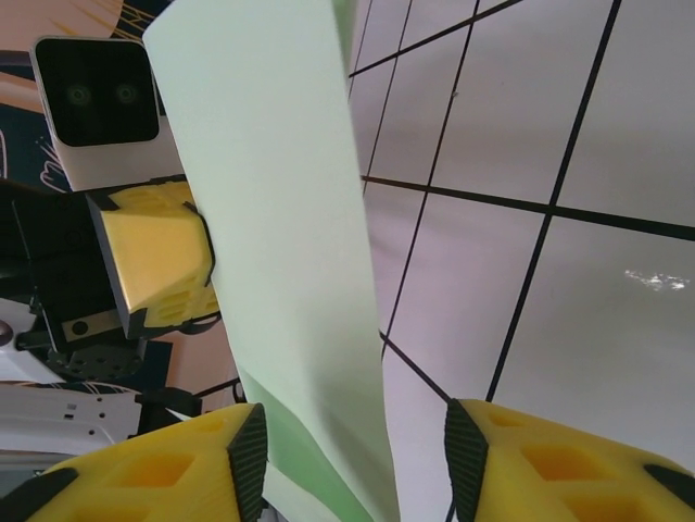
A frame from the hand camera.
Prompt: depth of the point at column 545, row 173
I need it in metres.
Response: 0.178 m

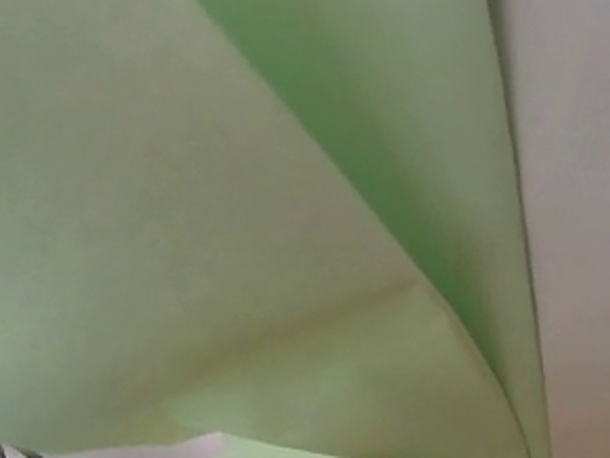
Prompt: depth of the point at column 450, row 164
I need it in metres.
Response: 0.071 m

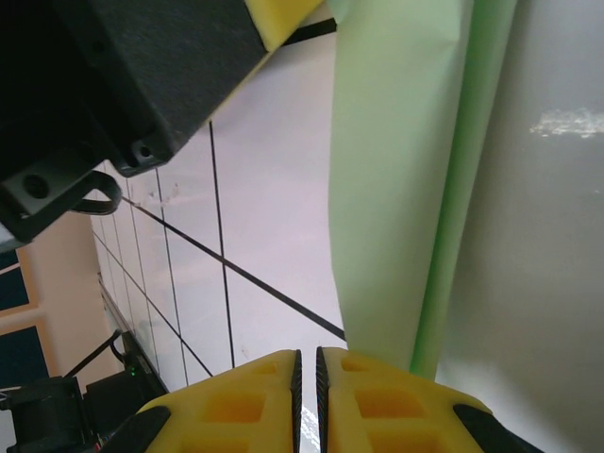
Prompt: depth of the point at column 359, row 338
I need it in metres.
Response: 0.097 m

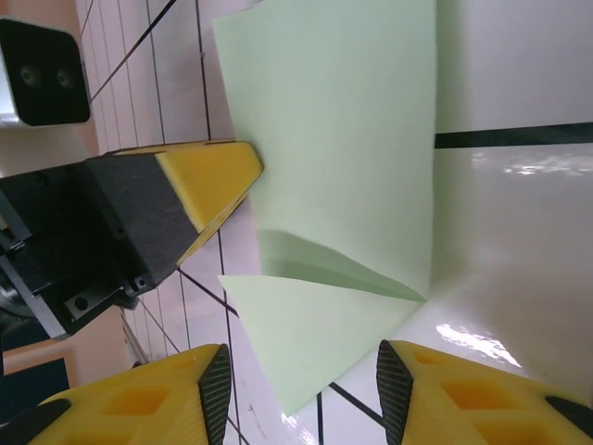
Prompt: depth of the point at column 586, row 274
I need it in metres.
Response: 0.075 m

